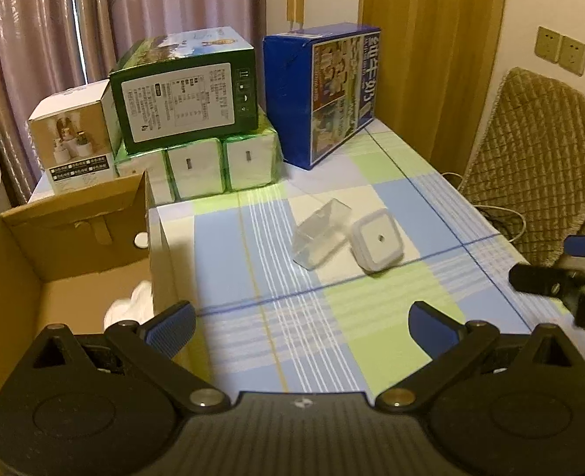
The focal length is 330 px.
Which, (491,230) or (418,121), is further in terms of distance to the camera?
(418,121)

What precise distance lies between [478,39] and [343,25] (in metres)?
0.481

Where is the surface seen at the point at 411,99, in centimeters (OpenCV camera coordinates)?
(31.9, -36.9, 78.2)

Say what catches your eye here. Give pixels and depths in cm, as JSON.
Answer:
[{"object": "blue milk carton case", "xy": [329, 93], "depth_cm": 51.6}, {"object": "dark green box", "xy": [185, 97], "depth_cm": 40.0}, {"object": "quilted cover", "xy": [544, 161], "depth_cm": 66.0}, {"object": "open cardboard box", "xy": [93, 231], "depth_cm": 34.9}, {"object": "checked tablecloth", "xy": [391, 297], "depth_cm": 37.7}, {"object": "night light", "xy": [377, 241], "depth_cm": 39.0}]

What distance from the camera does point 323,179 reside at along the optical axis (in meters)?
0.551

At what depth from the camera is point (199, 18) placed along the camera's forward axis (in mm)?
1130

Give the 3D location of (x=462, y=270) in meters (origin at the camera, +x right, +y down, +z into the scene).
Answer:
(0.231, 0.046, 0.402)

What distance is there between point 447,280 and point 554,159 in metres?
0.589

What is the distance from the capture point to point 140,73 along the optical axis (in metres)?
0.356

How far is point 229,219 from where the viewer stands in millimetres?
476

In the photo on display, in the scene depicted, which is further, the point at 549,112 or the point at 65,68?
the point at 65,68

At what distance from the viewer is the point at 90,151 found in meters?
0.429

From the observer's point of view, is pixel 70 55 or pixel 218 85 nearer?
pixel 218 85

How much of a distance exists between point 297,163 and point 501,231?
699mm

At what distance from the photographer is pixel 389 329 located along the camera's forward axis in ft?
1.131

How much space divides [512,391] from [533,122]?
0.923m

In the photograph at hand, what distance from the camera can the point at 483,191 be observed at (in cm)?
89.1

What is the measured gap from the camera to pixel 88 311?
0.345 meters
